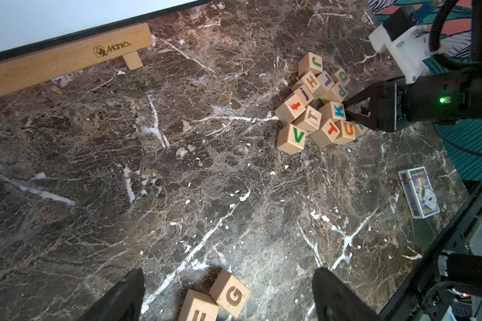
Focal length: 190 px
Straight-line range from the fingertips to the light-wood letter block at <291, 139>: 22.7 cm.
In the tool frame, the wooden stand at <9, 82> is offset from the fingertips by 18.0 cm left, 7.4 cm up and 11.2 cm forward.
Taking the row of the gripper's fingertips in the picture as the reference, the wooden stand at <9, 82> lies above it.
